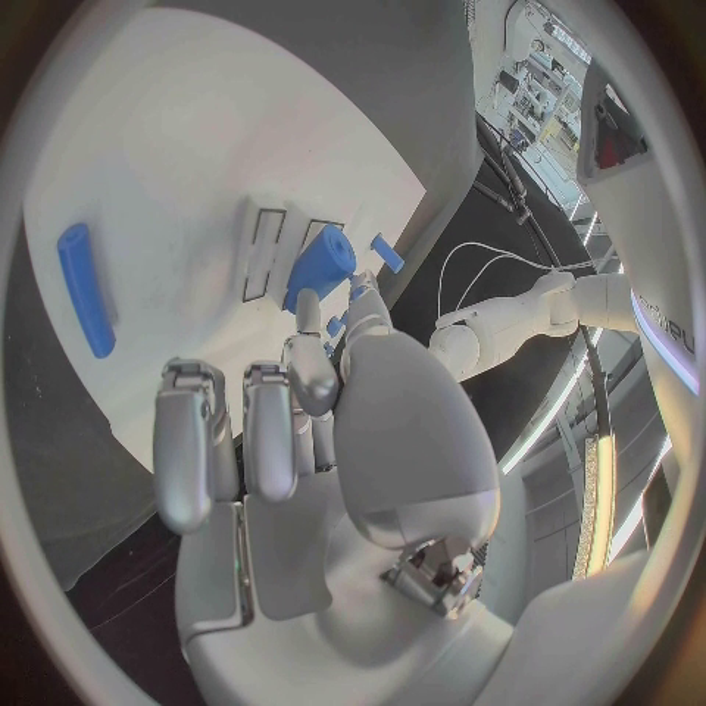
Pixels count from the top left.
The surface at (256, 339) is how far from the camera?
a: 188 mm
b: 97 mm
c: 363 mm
a
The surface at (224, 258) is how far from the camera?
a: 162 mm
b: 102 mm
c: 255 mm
b
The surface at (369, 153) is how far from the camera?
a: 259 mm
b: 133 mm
b
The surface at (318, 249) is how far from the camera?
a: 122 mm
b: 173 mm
a
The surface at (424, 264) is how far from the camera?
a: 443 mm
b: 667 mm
b
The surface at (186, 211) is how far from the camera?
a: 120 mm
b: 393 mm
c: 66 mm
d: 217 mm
c
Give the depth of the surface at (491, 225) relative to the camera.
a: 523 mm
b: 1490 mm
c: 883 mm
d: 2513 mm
a
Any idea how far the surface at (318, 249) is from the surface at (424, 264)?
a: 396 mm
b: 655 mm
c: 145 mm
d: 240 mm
b
